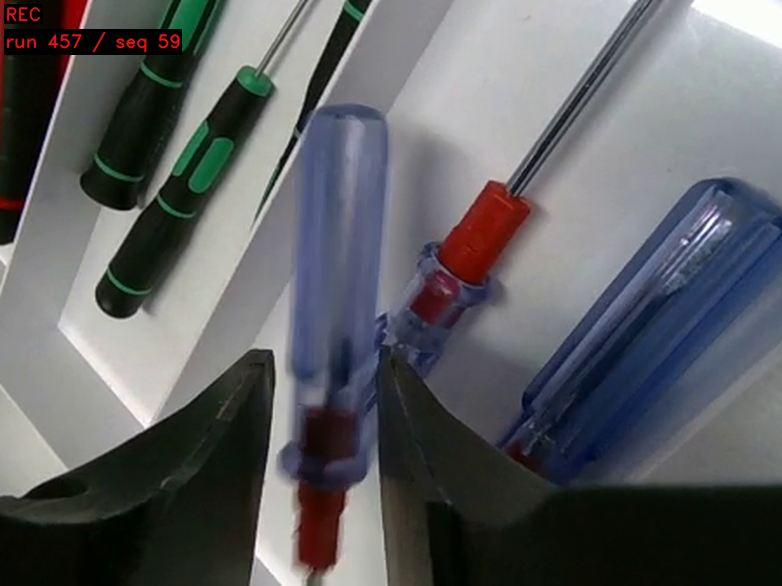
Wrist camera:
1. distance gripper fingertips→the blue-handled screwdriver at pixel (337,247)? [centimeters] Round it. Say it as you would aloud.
Three centimetres.
